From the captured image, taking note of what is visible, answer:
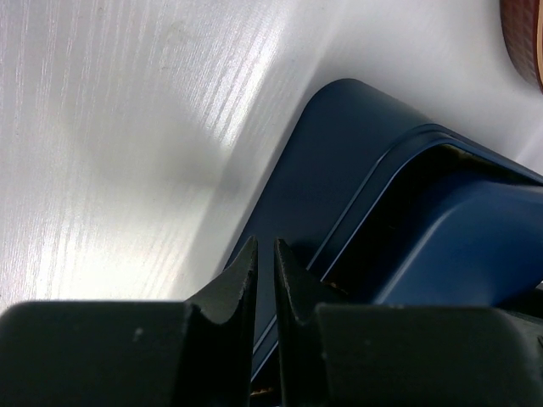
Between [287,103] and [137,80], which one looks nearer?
[137,80]

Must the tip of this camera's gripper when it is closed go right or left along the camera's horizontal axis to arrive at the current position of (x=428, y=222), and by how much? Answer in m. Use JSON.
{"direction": "right", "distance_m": 0.068}

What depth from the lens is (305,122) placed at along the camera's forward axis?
15.0 centimetres

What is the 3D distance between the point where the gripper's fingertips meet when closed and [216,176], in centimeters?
3.9

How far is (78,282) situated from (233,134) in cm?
10.2

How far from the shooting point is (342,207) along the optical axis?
124 millimetres

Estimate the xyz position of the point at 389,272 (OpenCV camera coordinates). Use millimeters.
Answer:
(52, 30, 147)

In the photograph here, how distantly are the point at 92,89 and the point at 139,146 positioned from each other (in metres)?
0.026

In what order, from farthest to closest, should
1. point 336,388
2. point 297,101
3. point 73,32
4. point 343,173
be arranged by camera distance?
1. point 297,101
2. point 343,173
3. point 73,32
4. point 336,388

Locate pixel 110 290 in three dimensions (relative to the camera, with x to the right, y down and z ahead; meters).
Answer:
(-0.083, 0.043, 0.169)

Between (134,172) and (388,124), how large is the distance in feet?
0.334

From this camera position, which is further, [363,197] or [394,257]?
[394,257]

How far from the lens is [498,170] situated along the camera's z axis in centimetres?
15.0

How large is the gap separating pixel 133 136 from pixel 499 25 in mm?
190

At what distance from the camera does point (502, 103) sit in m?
0.213

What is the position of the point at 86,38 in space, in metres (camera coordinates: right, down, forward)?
(-0.059, -0.053, 0.104)

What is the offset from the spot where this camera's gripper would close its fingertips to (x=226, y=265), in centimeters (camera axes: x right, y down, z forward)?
(-2.3, 1.6, 4.2)

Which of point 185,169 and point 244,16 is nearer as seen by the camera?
point 244,16

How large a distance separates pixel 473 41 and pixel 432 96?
0.105ft

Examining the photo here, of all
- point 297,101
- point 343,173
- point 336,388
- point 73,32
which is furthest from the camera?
point 297,101

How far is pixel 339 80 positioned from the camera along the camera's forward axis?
0.492ft

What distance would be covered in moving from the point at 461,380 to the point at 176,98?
0.124 m

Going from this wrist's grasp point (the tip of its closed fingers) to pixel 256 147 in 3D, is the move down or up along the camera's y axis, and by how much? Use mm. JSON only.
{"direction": "up", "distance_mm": 45}

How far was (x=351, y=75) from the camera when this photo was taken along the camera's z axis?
0.153 metres

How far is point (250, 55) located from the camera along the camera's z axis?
128 millimetres

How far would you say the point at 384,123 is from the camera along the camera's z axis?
12.4cm

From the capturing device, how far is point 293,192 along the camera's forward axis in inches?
5.87
